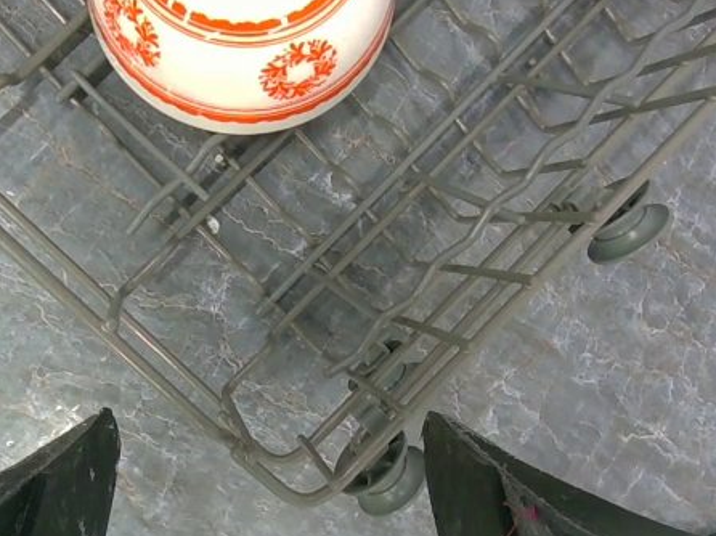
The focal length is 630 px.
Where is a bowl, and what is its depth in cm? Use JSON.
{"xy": [240, 44], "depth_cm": 19.5}
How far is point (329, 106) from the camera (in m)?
0.232
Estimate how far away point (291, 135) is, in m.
0.267
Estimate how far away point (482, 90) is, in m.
0.270
